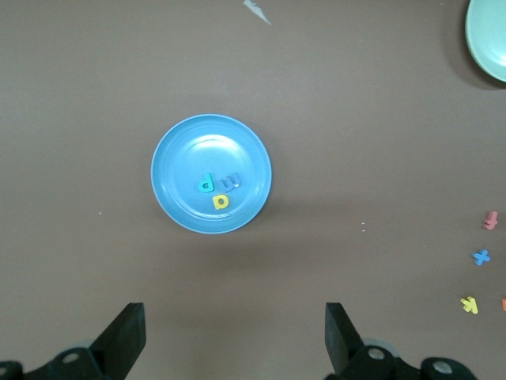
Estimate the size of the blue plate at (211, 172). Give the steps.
True size ~ 19.7 cm
Edges: (168, 131), (254, 216)
Size in pixels = sqrt((254 - 168)**2 + (216 - 131)**2) = 121 px
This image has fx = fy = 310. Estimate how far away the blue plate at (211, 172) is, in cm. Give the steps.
Depth = focal length * true size / size in pixels = 310 * 19.7 / 121 = 50.5 cm
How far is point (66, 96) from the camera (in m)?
0.503
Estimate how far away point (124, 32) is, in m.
0.487
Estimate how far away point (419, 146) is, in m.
0.521
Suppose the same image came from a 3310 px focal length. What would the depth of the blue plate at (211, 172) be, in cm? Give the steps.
Depth = focal length * true size / size in pixels = 3310 * 19.7 / 121 = 538.9 cm
